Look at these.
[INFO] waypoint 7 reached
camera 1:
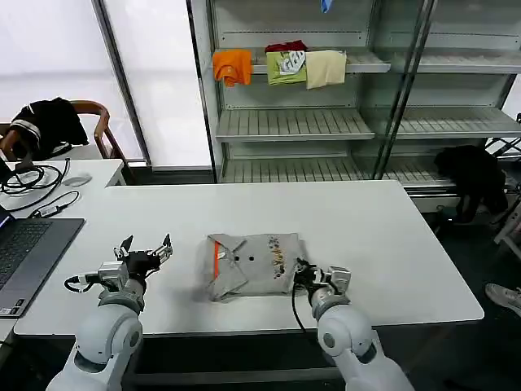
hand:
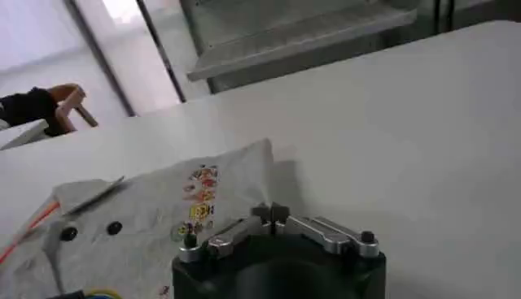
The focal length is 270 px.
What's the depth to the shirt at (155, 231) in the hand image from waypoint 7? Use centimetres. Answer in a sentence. It's 26 centimeters away.
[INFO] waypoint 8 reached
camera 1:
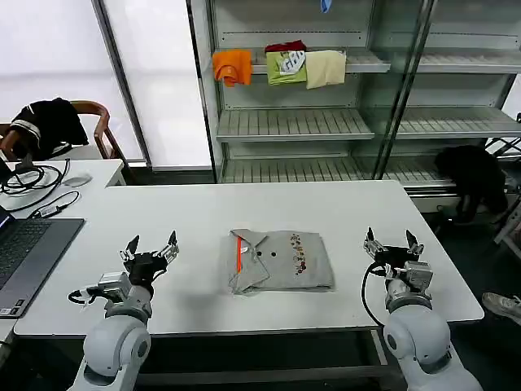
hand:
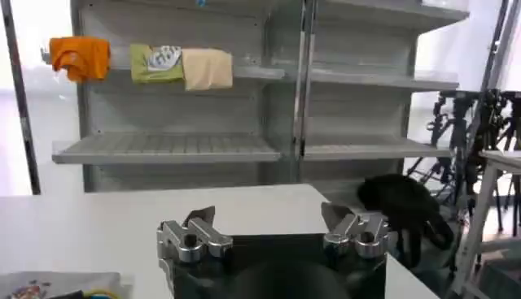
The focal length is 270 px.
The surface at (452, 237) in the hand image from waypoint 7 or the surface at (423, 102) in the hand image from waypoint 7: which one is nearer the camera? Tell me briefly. The surface at (452, 237) in the hand image from waypoint 7.
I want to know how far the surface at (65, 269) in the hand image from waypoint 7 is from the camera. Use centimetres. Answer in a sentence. That's 25 centimeters.
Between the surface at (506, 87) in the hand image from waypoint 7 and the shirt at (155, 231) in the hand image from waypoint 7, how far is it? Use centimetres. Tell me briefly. Approximately 42 centimeters.
